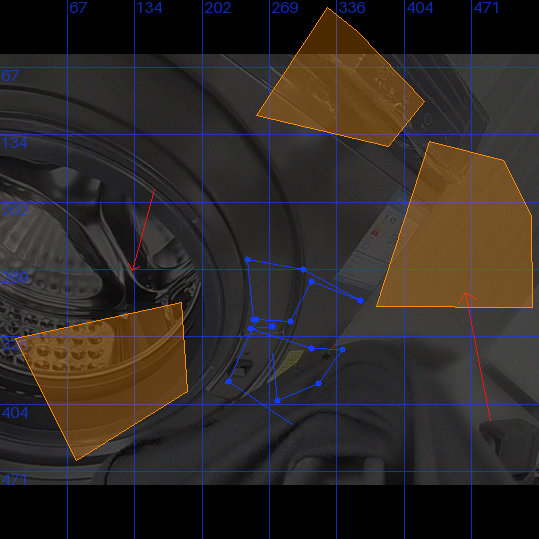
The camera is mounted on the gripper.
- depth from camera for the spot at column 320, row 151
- 254 millimeters
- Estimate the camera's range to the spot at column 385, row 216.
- 318 millimeters
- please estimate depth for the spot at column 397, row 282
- 1191 millimeters
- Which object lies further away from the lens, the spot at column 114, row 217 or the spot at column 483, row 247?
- The spot at column 483, row 247
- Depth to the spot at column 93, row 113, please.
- 204 millimeters
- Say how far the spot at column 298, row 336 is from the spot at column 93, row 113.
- 276 millimeters
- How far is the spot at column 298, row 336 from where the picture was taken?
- 377 millimeters
